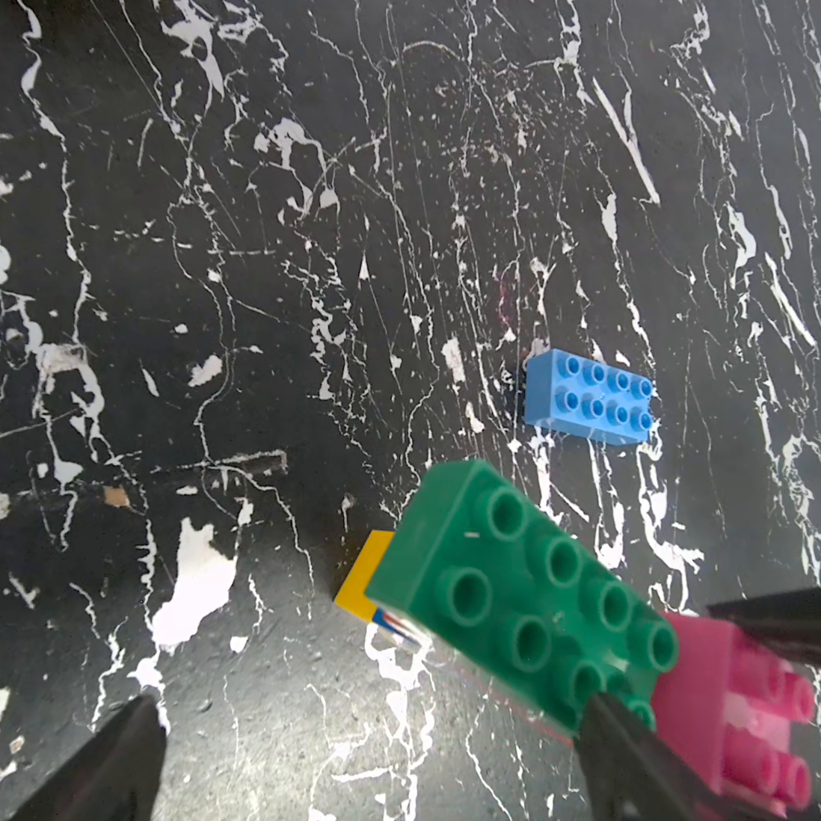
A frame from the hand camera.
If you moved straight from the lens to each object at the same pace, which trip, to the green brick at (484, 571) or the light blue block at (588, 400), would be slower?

the light blue block

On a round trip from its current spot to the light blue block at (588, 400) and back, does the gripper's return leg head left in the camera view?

yes

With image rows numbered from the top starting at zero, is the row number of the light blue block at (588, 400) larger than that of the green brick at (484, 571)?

no

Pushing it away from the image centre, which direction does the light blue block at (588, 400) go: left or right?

right

